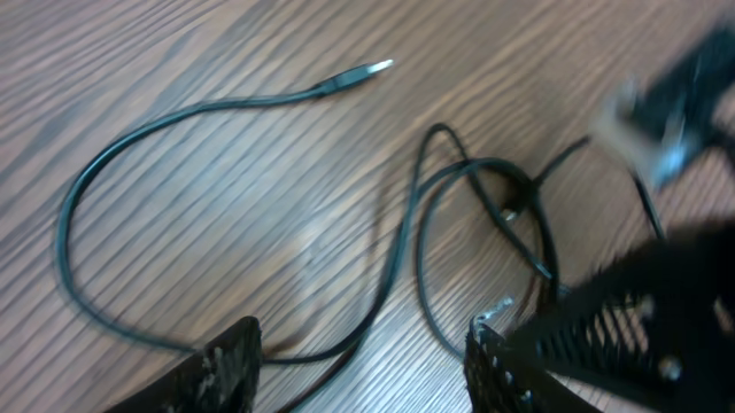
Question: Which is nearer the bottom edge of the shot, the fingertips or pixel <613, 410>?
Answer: Pixel <613, 410> is closer to the bottom edge than the fingertips.

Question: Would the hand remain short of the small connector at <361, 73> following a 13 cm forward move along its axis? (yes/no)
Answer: yes

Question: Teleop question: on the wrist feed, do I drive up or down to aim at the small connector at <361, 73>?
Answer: Seen from the hand camera, aiming at the small connector at <361, 73> calls for a shift up.

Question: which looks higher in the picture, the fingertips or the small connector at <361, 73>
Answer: In the picture, the small connector at <361, 73> appears higher than the fingertips.

